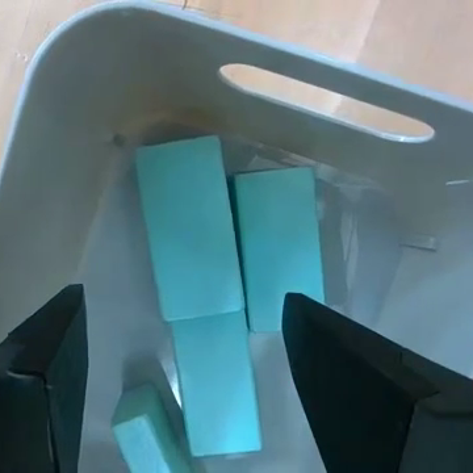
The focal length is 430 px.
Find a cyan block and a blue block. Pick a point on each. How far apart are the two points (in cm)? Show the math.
Cyan block: pixel (208, 337), depth ≈ 16.2 cm
Blue block: pixel (181, 179), depth ≈ 14.2 cm
Difference across the image ≈ 5.8 cm
Depth difference = 16.2 − 14.2 = 2.0 cm
Distance = √(difference across the image² + depth difference²) = √(5.8² + 2.0²) = 6.1 cm
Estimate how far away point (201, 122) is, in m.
0.161
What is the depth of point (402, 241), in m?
0.169
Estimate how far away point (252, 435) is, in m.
0.165
